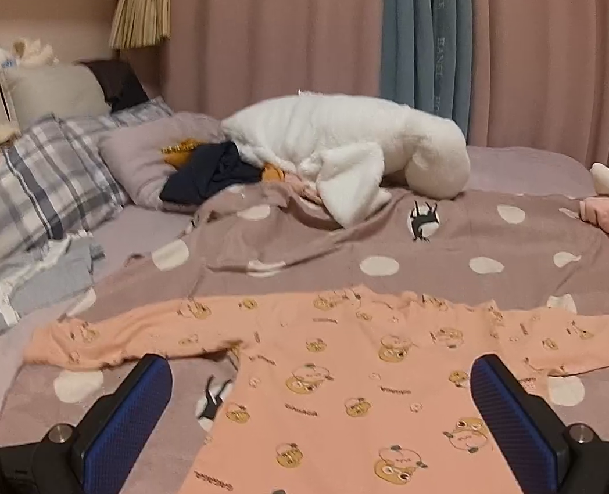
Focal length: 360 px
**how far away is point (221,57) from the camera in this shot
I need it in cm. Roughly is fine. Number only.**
139

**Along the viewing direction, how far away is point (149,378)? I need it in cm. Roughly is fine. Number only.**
10

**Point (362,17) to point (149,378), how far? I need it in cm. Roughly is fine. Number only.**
151

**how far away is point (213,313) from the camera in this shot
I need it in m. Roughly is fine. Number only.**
0.47

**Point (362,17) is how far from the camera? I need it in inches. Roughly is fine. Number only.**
48

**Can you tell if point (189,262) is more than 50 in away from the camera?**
no

